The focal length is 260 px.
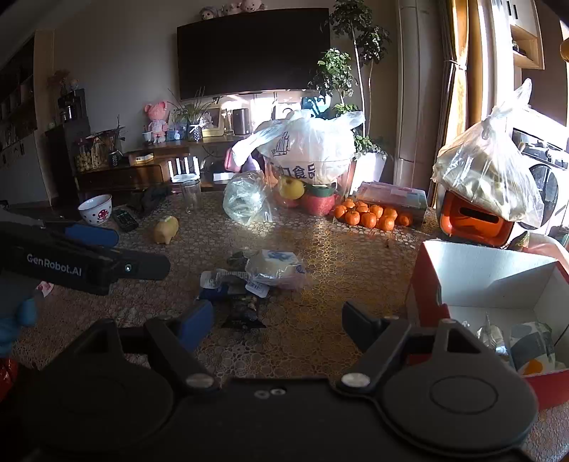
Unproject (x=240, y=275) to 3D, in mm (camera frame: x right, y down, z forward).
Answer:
(-57, 49, 390)

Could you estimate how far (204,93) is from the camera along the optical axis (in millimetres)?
1781

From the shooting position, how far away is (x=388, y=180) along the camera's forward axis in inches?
69.85

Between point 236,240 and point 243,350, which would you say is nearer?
point 243,350

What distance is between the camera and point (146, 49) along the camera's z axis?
5.436 ft

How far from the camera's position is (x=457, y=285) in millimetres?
326

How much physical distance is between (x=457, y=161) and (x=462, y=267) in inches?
9.67

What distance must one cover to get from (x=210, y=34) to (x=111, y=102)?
3.995 ft

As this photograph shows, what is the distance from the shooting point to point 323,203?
1.981ft

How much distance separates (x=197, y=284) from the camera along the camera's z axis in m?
0.43

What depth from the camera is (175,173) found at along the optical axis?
2032 mm

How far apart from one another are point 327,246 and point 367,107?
149.6 cm

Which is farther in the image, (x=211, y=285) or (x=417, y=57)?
(x=417, y=57)

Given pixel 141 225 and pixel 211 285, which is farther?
pixel 141 225

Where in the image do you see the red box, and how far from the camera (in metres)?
(497, 284), 0.304 metres

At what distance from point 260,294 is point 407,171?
1.61m

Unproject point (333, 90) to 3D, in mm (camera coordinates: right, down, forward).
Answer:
(363, -1028, 1546)

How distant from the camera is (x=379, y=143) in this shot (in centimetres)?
162.9
